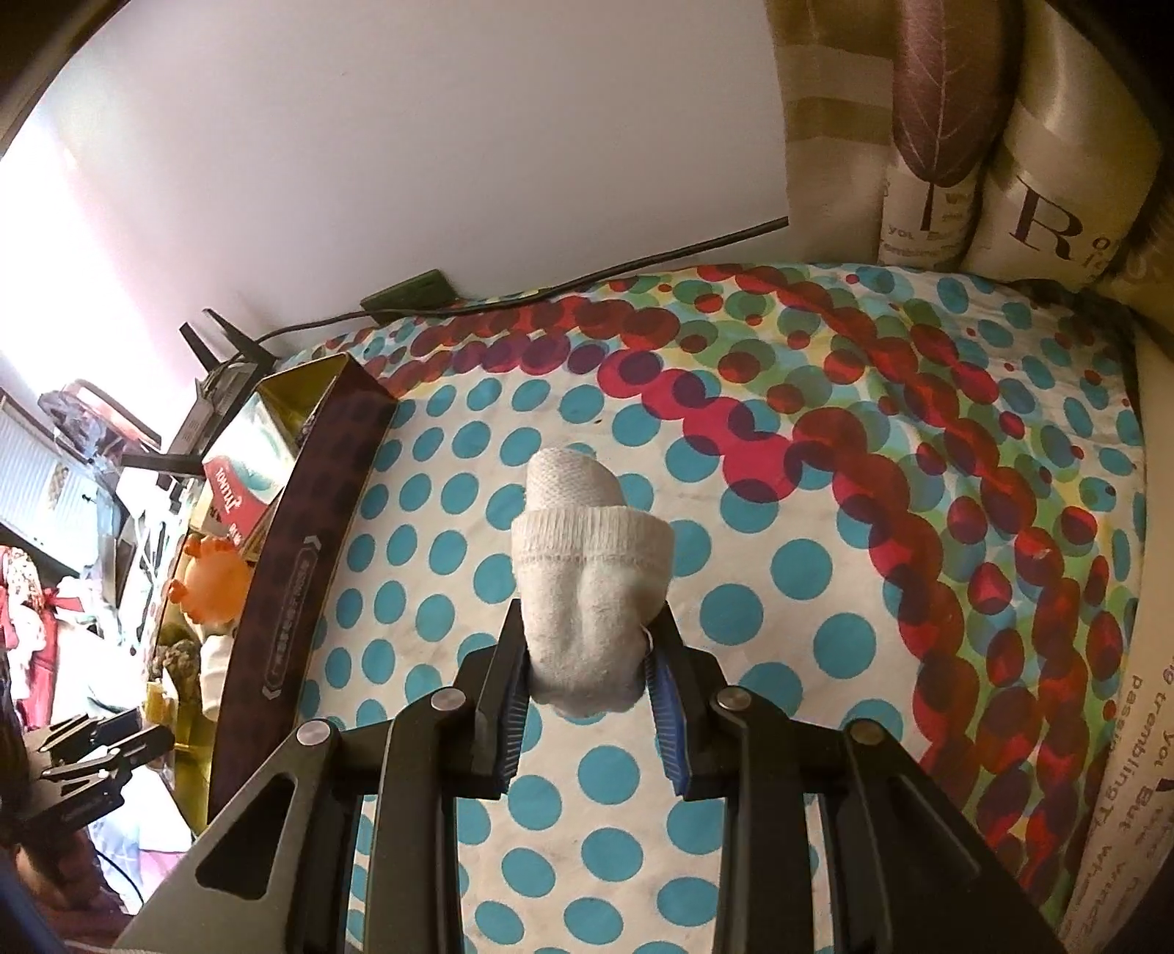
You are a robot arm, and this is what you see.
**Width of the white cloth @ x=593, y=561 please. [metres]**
0.04 meters

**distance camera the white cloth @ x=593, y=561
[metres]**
0.10 meters

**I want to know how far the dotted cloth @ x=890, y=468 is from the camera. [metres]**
0.16 meters

